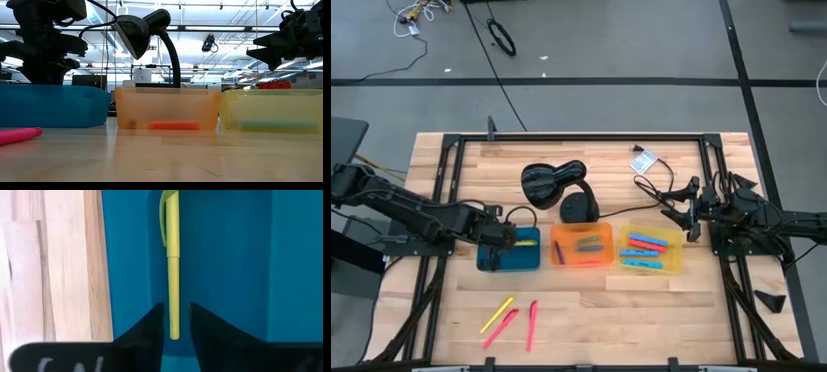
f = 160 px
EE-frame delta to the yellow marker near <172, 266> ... 0.003m left, 0.023m up, 0.031m forward
